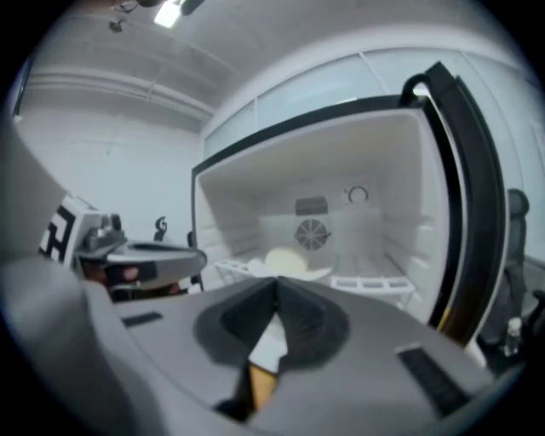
The distance between the lens and pixel (253, 131) is 109.9 cm.
Ranking pixel (264, 106) and pixel (230, 278) by depth, the farther comes out as pixel (264, 106).
Pixel (162, 192) is at a depth of 130.0 cm.
Pixel (344, 137) has a depth from the camera of 12.7 cm.
Relative to the camera, pixel (272, 149) sits at a depth of 15.8 cm.
In camera coordinates, pixel (384, 200) has a depth of 20.8 cm.
Between pixel (344, 137) and pixel (272, 149), the distance is 9.1 cm.
